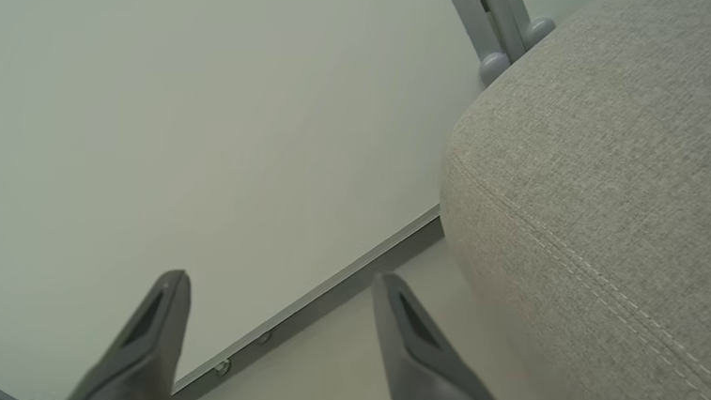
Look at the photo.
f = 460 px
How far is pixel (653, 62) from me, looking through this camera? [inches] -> 12.0 inches
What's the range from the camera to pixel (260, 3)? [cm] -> 57.4 centimeters
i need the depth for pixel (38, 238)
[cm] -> 60.1 centimeters
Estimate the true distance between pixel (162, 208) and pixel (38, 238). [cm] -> 18.9 centimeters
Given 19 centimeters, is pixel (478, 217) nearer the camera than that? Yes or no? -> No
